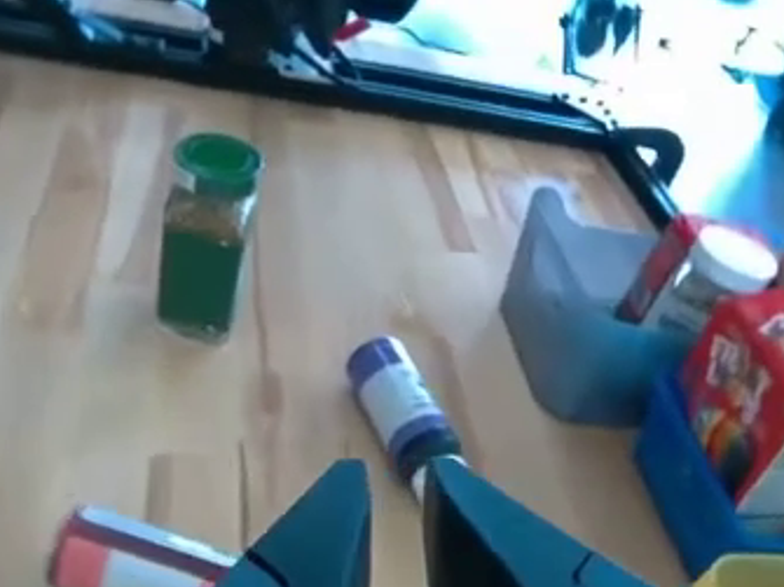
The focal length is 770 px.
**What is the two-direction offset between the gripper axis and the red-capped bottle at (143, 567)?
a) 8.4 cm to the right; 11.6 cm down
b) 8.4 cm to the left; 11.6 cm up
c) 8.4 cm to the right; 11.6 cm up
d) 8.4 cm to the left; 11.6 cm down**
d

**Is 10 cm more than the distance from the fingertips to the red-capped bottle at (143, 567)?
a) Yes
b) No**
b

